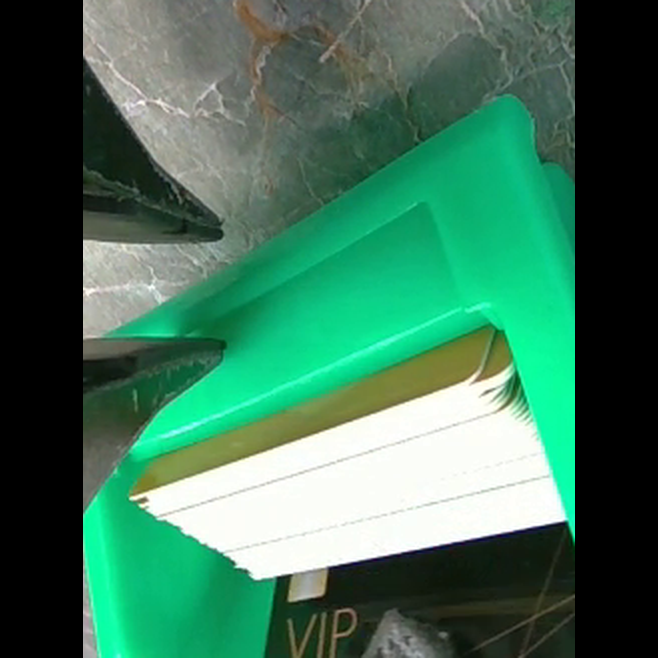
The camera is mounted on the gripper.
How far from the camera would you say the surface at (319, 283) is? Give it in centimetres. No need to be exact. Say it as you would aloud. thirteen centimetres
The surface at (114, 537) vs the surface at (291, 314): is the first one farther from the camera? yep
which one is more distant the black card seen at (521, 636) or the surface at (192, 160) the surface at (192, 160)
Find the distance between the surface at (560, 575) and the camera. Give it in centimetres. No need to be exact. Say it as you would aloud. fourteen centimetres
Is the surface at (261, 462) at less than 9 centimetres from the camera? nope
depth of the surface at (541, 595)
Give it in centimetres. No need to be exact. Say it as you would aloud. fourteen centimetres
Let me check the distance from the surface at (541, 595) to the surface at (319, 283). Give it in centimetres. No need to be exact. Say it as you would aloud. seven centimetres
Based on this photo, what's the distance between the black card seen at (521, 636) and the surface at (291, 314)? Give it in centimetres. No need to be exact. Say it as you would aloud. seven centimetres
